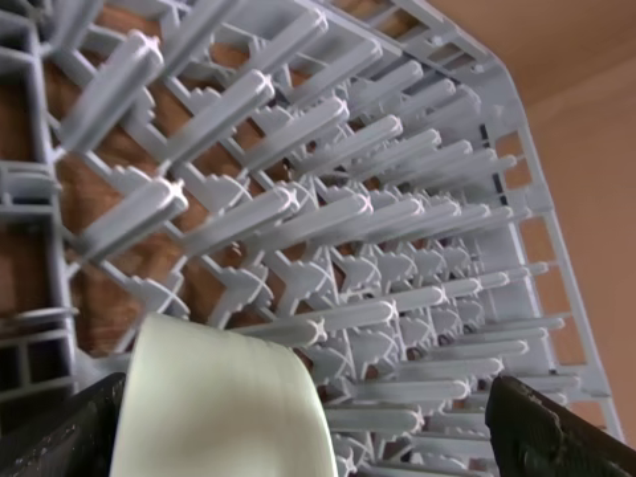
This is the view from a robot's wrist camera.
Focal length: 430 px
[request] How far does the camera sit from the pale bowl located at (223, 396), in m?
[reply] ~0.088 m
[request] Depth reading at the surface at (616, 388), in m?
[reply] ~0.514 m
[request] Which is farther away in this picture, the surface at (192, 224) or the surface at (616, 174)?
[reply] the surface at (616, 174)
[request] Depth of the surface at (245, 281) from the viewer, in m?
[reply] ~0.230 m
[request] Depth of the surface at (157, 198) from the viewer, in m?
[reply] ~0.138 m
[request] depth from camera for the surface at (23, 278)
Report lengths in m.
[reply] ~0.175 m
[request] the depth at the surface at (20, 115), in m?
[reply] ~0.191 m
